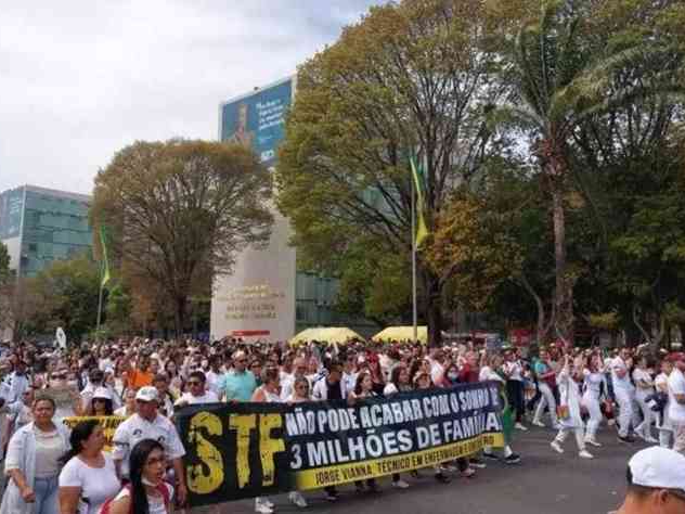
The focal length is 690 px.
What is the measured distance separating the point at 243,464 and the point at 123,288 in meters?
58.9

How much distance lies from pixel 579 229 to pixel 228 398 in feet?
81.1

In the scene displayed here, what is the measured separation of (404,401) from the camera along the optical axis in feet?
30.2

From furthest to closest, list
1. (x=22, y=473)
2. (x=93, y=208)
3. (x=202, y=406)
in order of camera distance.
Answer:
(x=93, y=208) > (x=202, y=406) > (x=22, y=473)

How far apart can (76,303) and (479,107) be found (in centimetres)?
5012

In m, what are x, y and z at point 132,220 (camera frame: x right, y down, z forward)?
(-12.36, -2.14, 40.51)

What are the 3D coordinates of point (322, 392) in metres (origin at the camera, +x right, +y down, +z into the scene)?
(-0.29, 1.93, 9.89)

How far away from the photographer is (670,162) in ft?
96.0

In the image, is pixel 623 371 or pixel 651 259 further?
pixel 651 259

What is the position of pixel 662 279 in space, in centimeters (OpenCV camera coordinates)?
(1341, 93, 2938)

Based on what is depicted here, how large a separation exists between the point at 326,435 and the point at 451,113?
23.7 metres

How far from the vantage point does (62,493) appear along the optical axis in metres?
4.46

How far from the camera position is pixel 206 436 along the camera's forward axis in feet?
23.4

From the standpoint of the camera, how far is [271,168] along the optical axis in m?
48.0

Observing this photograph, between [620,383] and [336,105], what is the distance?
62.5 ft

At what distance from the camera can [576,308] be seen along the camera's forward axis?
3499cm

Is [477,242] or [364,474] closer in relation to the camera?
[364,474]

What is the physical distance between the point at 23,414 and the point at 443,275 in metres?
22.8

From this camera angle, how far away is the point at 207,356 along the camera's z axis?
16969mm

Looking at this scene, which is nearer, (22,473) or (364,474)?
(22,473)

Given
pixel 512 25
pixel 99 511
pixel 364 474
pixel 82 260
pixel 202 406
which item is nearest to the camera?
pixel 99 511

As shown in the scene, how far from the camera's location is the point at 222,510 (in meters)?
8.01

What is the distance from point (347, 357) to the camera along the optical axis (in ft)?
53.0
